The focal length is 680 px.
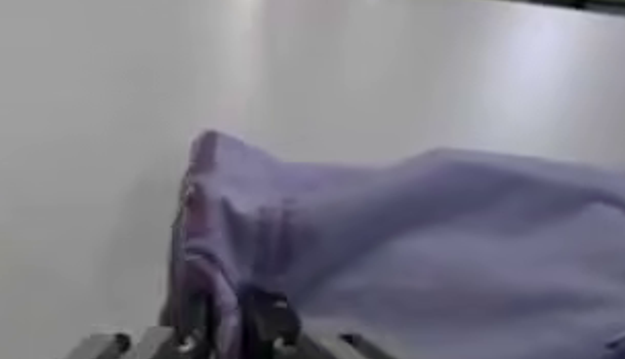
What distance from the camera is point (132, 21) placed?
43.0cm

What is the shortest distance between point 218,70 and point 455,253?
0.19 metres

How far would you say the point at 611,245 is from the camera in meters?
0.30

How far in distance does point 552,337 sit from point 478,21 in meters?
0.32

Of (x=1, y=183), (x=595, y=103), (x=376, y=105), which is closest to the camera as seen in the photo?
(x=1, y=183)

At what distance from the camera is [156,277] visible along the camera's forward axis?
0.24 m

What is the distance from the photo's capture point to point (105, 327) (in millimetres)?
229

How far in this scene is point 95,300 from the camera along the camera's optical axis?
0.23 meters

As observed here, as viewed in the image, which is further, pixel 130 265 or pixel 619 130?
pixel 619 130

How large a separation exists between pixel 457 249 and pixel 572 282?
44 millimetres

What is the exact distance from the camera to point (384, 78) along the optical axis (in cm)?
42.4

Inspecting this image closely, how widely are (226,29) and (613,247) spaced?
0.859 feet

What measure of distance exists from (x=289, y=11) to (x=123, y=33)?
0.437 ft

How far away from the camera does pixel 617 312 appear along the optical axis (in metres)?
0.27

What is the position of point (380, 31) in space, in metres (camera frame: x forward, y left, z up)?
(0.488, -0.045, 0.104)

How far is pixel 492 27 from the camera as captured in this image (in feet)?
1.75

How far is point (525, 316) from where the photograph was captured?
285 mm

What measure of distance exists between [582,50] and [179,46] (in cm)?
29.7

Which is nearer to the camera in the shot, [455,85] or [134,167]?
[134,167]

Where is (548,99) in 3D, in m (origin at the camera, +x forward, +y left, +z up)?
(0.443, -0.140, 0.049)

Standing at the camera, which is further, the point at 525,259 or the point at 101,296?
the point at 525,259

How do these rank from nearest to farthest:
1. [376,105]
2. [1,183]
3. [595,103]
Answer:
[1,183], [376,105], [595,103]

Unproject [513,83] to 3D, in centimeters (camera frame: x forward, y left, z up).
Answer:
(45.5, -12.4, 6.1)
